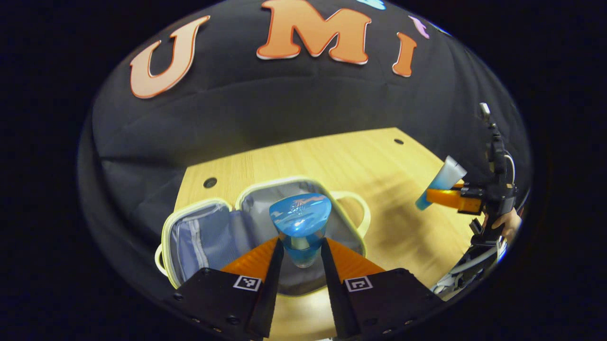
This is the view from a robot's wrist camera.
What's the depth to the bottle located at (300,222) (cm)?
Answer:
9.0 cm
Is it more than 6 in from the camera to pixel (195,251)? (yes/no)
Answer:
yes
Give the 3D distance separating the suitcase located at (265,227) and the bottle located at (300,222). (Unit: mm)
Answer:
276 mm
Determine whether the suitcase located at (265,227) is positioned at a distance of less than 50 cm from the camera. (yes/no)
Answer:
yes
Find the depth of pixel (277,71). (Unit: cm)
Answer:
34.0 cm
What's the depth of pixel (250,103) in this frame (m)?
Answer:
0.403 m
